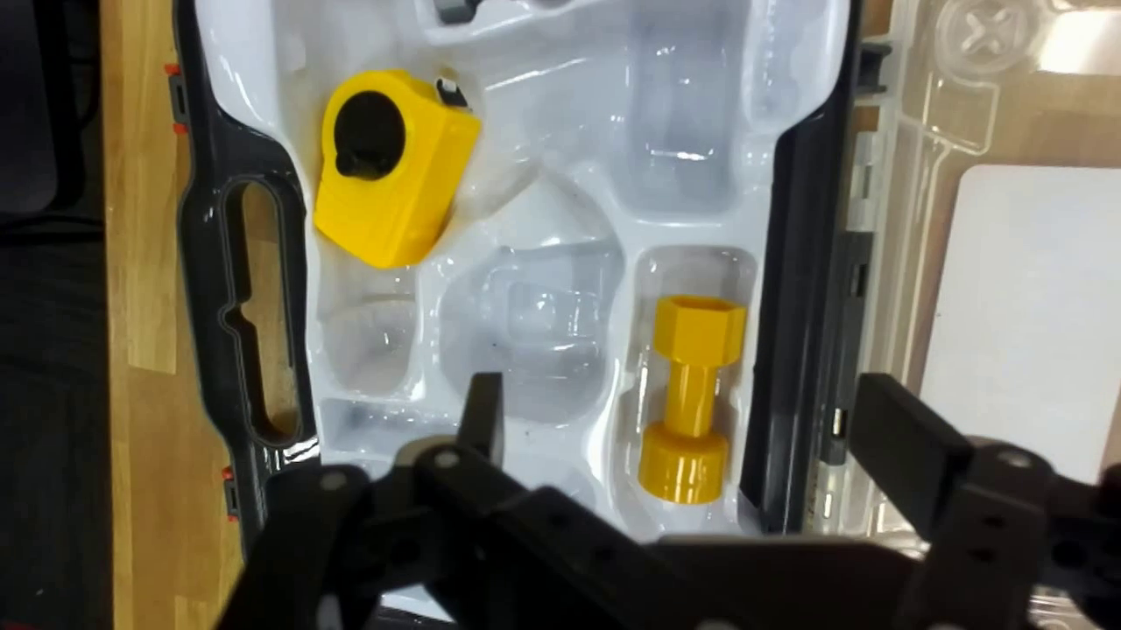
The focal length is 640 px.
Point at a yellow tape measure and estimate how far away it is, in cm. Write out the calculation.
Pixel: (398, 200)
Edge pixels: (353, 256), (417, 79)
Span in the image = √((417 - 353)² + (256 - 79)²) = 188 px
Actual span ≈ 6.3 cm
Distance from the camera = focal length · actual span / span in the image = 640 · 6.3 / 188 = 21.4 cm
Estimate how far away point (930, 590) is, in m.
0.075
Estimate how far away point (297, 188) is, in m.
0.228
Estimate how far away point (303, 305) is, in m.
0.236
